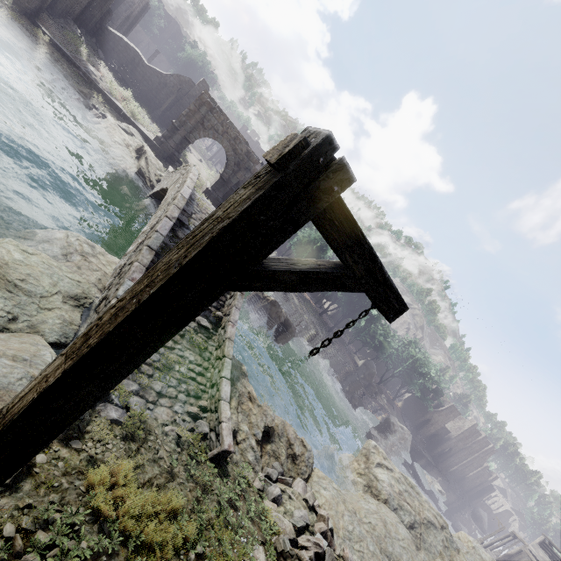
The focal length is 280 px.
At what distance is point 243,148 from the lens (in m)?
25.5

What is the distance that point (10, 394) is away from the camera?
4199 mm

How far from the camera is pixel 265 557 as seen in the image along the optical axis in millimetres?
5551

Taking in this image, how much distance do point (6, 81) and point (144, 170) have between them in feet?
23.8

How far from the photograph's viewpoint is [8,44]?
15.9 meters

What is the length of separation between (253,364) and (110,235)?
1031 cm

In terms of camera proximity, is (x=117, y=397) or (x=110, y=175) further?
(x=110, y=175)

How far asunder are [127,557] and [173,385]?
4.04m

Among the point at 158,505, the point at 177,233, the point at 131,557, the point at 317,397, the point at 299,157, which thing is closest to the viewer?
the point at 299,157

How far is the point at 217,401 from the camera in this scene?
26.5 feet

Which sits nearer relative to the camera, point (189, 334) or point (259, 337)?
point (189, 334)

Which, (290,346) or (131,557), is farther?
(290,346)

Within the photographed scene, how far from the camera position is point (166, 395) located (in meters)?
7.34

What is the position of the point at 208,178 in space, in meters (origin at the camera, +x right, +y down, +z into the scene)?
(-9.18, -12.96, 35.59)

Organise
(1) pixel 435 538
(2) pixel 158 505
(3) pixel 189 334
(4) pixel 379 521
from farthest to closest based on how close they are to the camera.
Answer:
(1) pixel 435 538 → (4) pixel 379 521 → (3) pixel 189 334 → (2) pixel 158 505

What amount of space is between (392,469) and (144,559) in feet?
54.7

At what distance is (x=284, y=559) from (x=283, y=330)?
18685mm

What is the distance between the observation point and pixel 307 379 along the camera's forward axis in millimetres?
25594

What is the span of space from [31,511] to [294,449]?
28.0 feet

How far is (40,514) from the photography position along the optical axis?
11.8ft

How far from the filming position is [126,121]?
71.5 ft

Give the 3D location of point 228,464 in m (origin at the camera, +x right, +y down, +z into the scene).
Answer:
(-1.37, 4.82, 7.36)

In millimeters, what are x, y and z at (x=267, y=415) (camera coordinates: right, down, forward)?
(-463, 4902, 10219)
